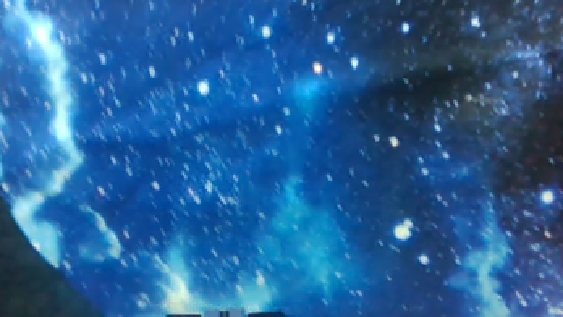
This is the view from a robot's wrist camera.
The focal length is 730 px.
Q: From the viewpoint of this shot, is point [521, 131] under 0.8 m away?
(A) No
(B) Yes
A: B
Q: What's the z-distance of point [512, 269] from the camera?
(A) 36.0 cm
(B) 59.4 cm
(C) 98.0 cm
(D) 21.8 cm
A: A
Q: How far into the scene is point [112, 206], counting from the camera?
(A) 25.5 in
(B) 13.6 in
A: B
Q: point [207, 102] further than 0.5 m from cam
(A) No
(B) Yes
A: A
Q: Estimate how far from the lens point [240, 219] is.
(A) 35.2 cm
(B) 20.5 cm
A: A
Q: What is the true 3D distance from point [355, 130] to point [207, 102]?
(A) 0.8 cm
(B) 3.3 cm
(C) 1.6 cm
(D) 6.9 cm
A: D
